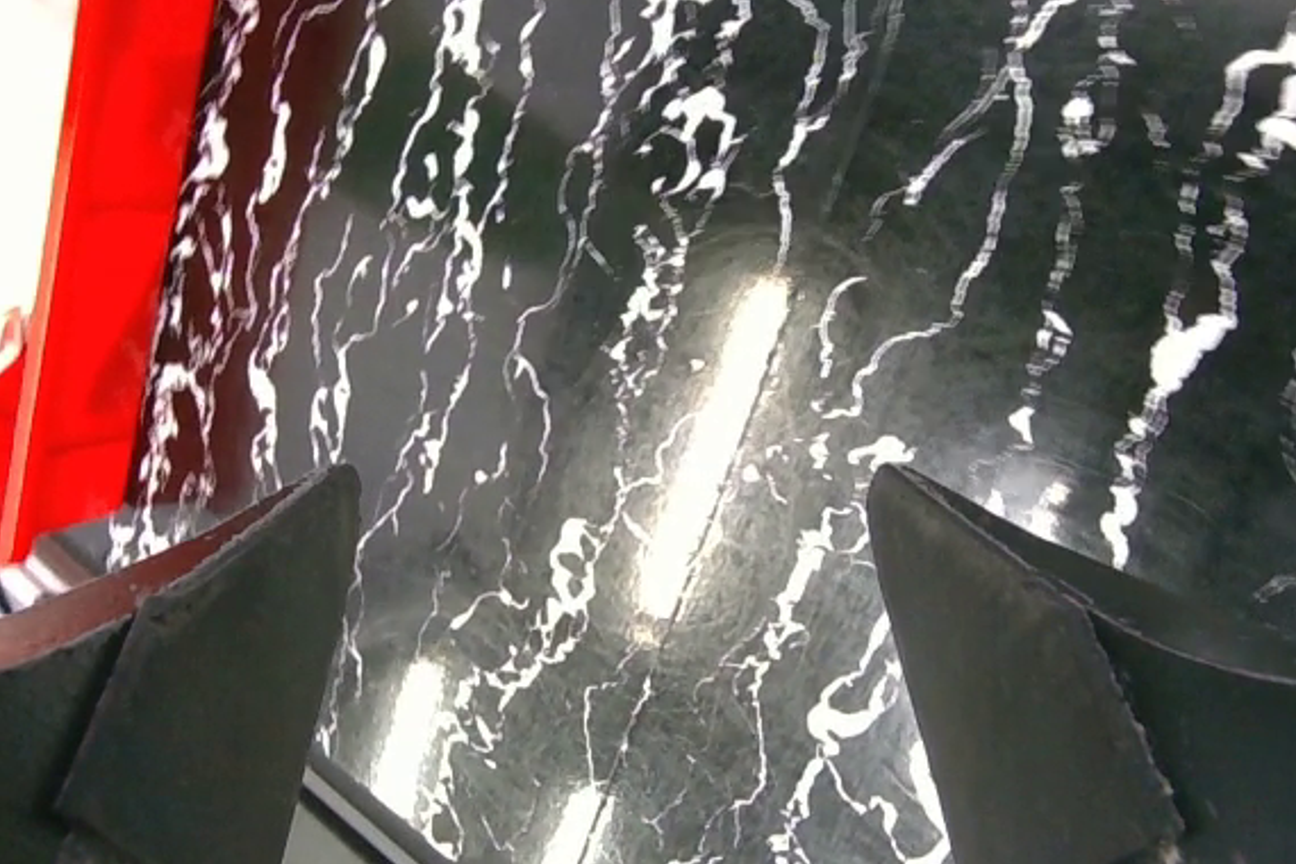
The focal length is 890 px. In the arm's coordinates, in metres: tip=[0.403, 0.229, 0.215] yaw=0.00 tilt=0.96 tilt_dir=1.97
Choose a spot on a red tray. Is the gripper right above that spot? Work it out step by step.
Red tray: pixel (126, 87)
Where the gripper would land: (894, 412)
Offset right in the picture ~ -0.377 m
Offset up in the picture ~ 0.165 m
Picture right, in the arm's axes = (cos(yaw), sin(yaw)) = (cos(0.00), sin(0.00)) = (1.000, 0.000)
Picture up, in the arm's axes = (-sin(yaw), cos(yaw)) = (0.000, 1.000)
Move = offset right * picture right + offset up * picture up = -0.377 * (1.000, 0.000) + 0.165 * (0.000, 1.000) = (-0.377, 0.165) m
New position = tip + move = (0.403, 0.229) + (-0.377, 0.165) = (0.026, 0.394) m
Length of the move = sqrt((-0.377)**2 + 0.165**2) = 0.412 m
Lined up (within 0.02 m)? 0.412 >= 0.02, so no
